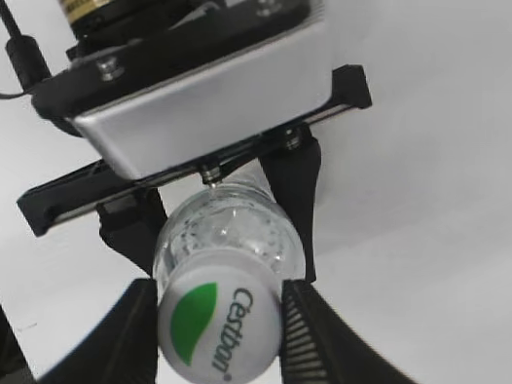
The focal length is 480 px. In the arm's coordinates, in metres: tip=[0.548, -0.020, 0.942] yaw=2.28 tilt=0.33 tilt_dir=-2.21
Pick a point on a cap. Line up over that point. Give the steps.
Cap: pixel (219, 334)
Going straight down, the gripper lands at: (221, 316)
Gap right in the image ≈ 0.000 m
Gap up in the image ≈ 0.000 m
Image right, in the arm's axes = (cos(yaw), sin(yaw)) = (cos(2.28), sin(2.28)) = (-0.651, 0.759)
Image up, in the arm's axes = (-sin(yaw), cos(yaw)) = (-0.759, -0.651)
Move = gap right * image right + gap up * image up = 0.000 * (-0.651, 0.759) + 0.000 * (-0.759, -0.651) = (0.000, 0.000) m
Target = tip + move = (0.548, -0.020) + (0.000, 0.000) = (0.548, -0.020) m
Distance to move = sqrt(0.000^2 + 0.000^2) = 0.000 m
Lined up already (within 0.02 m)? 0.000 < 0.02, so yes
